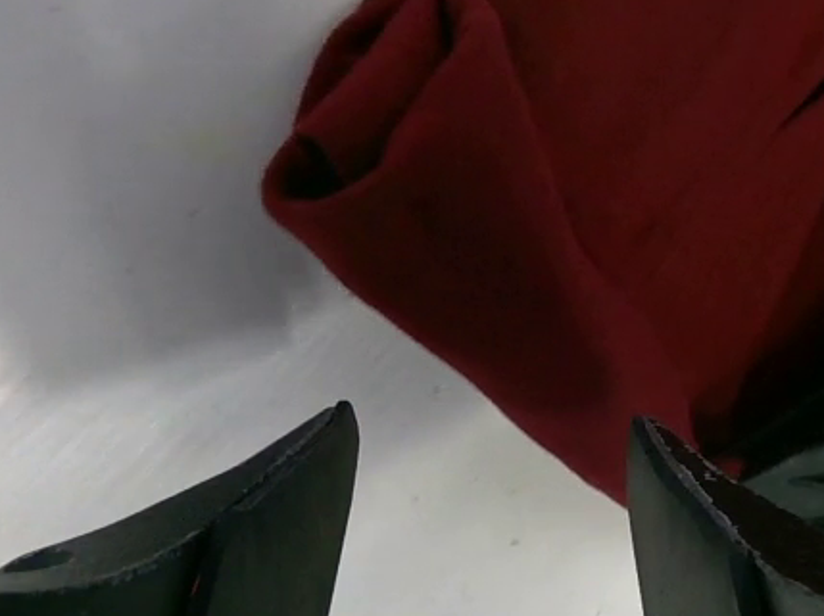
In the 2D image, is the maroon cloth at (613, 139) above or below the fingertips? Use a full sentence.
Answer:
In the 2D image, the maroon cloth at (613, 139) is above the fingertips.
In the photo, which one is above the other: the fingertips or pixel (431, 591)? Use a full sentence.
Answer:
In the photo, the fingertips are above pixel (431, 591).
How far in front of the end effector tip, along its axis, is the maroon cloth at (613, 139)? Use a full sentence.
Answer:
Along where the gripper points, the separation between its tips and the maroon cloth at (613, 139) is 0.076 m.
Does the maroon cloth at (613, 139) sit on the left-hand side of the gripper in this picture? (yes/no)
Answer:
No.
